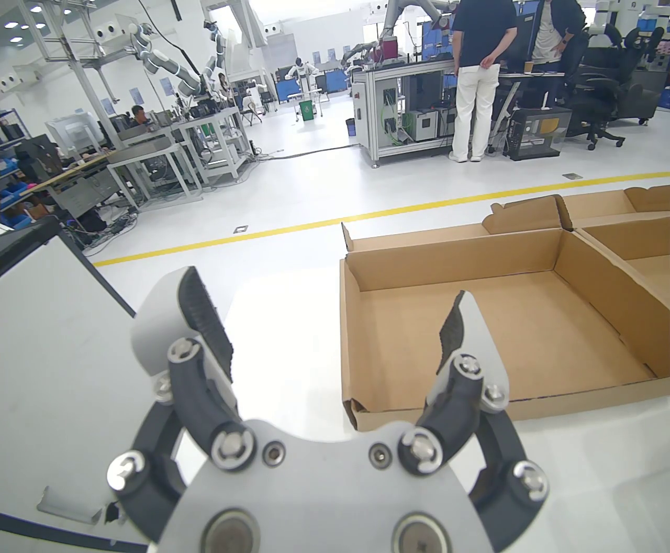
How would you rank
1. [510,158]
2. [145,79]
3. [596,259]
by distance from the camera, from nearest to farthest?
[596,259] → [510,158] → [145,79]

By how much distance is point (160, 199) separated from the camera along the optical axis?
11.225 ft

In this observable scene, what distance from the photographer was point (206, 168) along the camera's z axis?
3355 millimetres

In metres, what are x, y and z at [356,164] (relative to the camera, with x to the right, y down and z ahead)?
(0.369, -1.407, 3.014)

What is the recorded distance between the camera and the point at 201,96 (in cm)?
303.6

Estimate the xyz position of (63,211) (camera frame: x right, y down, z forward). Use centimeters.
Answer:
(-295.2, -76.4, 259.5)

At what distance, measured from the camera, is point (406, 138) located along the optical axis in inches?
109.11

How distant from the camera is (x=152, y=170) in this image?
3.54m

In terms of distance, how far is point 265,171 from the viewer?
3.45m

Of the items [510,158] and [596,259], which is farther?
[510,158]

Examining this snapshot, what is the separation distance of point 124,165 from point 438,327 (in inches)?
170.85

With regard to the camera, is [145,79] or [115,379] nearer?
[115,379]

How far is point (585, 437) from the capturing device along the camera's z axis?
7.98 inches

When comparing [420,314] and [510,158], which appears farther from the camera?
[510,158]

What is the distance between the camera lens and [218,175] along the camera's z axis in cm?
360.8

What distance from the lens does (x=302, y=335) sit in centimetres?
36.6

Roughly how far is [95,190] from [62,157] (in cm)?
58.1

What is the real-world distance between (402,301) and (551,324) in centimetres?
18.3

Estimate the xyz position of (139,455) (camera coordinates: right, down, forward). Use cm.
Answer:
(-5.0, 4.7, 6.3)

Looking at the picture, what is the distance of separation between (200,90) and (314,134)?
6.321 feet

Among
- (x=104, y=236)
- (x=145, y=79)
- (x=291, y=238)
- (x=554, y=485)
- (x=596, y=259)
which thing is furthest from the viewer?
(x=145, y=79)

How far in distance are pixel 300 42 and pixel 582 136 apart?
5.48 metres

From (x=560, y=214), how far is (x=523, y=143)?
9.715 feet
